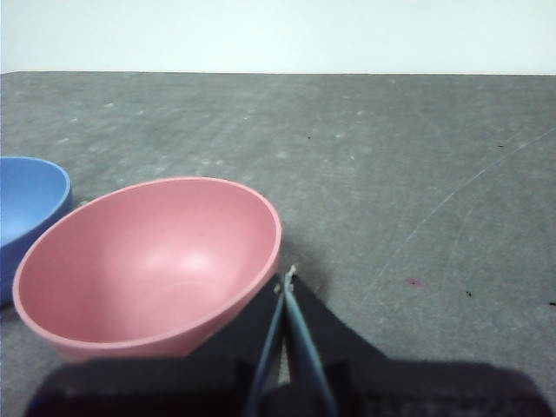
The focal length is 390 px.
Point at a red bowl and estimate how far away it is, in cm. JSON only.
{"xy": [151, 261], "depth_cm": 29.5}
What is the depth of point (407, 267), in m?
0.30
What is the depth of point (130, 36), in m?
0.81
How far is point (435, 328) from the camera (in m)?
0.26
